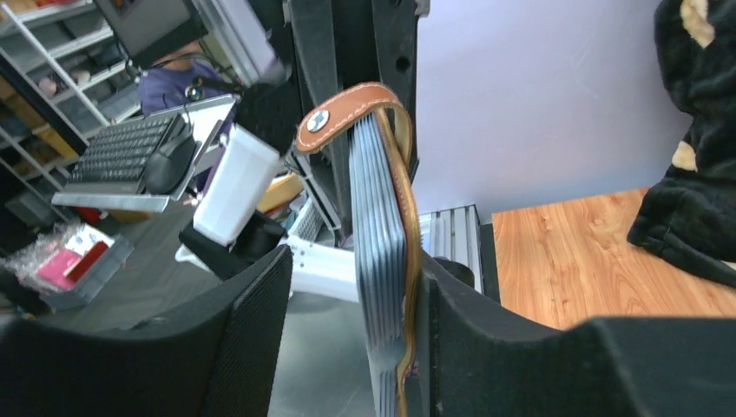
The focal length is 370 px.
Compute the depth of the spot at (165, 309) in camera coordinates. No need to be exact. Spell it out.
two hundred thirty-eight centimetres
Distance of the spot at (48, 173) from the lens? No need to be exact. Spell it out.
three hundred eighty centimetres
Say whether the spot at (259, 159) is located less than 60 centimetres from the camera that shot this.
yes
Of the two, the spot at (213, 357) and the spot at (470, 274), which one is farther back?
the spot at (470, 274)
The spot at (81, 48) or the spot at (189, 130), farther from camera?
the spot at (81, 48)
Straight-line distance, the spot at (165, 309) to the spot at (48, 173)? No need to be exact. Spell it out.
two hundred sixty-two centimetres
